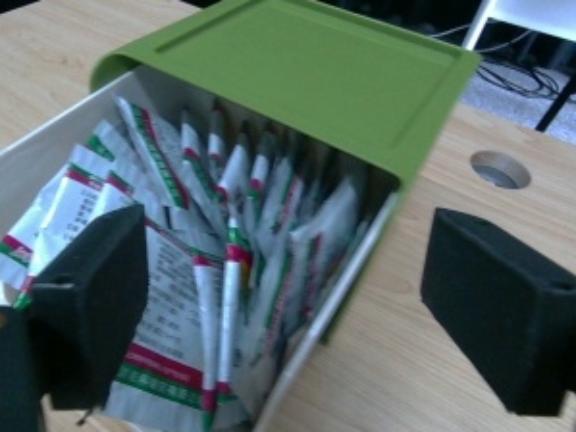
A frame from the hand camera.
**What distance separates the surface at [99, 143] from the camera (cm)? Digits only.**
18.3

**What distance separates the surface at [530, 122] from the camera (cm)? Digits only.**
164.5

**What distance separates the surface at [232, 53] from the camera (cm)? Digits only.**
20.3

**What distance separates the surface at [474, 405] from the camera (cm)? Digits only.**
23.3

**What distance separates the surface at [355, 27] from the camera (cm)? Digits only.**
24.1

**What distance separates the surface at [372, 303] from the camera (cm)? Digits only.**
26.6

